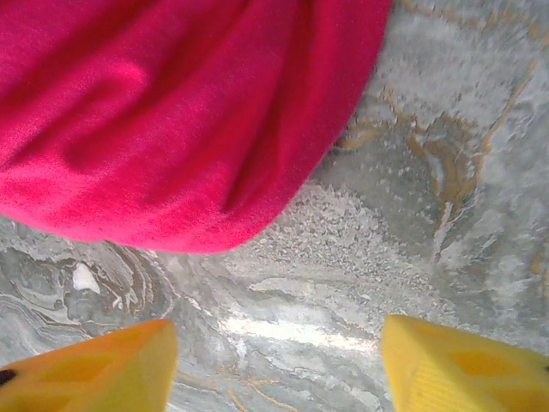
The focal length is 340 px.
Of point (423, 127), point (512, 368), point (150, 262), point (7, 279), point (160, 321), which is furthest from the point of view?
point (7, 279)

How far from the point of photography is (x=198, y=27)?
0.085 m

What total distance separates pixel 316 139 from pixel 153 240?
67mm

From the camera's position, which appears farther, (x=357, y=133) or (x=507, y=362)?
(x=357, y=133)

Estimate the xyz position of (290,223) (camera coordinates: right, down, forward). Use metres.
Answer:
(0.006, 0.007, 0.140)

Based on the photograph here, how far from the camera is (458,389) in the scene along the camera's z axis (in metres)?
0.057

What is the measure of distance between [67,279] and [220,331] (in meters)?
0.106

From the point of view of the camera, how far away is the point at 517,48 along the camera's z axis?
0.101 meters

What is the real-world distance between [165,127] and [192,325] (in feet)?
0.380

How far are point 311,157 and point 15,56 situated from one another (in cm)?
8.2

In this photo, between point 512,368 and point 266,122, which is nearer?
point 512,368

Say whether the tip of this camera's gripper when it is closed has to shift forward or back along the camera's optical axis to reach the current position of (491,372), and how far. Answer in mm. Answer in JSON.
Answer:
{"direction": "back", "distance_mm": 23}

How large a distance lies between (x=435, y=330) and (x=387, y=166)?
0.199 feet

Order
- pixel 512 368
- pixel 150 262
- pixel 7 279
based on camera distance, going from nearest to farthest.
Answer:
pixel 512 368
pixel 150 262
pixel 7 279

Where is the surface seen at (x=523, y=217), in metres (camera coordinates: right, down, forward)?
(0.082, 0.004, 0.109)

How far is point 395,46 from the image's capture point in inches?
4.47

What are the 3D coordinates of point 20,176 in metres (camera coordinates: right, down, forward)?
(-0.067, -0.008, 0.087)

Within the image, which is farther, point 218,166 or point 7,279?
point 7,279

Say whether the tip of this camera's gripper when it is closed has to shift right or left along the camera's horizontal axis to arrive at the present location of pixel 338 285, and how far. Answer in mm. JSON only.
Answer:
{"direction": "right", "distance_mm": 25}

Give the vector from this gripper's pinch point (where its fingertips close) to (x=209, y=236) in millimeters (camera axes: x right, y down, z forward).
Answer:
(-25, -25, 28)

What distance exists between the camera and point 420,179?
0.118 m

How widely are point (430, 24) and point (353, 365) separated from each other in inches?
5.20

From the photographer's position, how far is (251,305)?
0.507 ft

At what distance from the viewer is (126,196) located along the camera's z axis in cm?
9.7

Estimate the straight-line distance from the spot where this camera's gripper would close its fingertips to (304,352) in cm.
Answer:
6.4

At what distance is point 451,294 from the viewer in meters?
0.122

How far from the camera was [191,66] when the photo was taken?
0.287 ft
